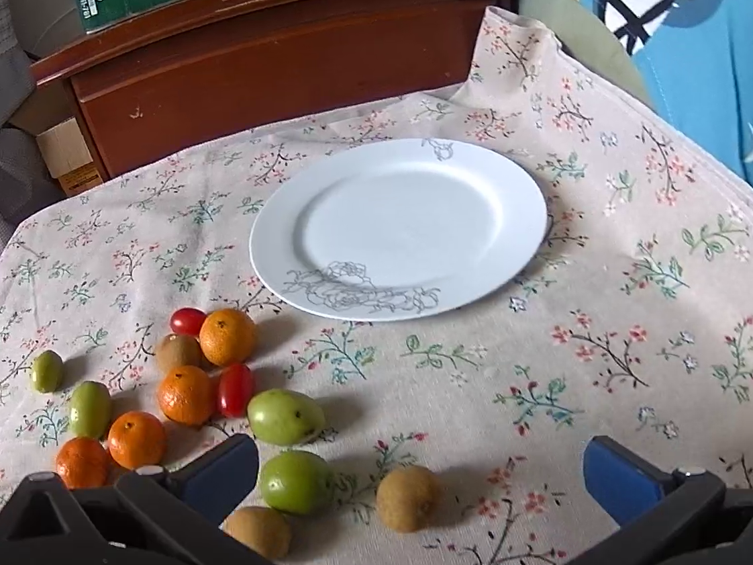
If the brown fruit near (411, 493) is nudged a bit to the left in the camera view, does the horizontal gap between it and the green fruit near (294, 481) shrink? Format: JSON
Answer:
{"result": "yes"}
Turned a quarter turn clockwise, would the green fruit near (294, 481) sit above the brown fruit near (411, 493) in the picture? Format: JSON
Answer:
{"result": "yes"}
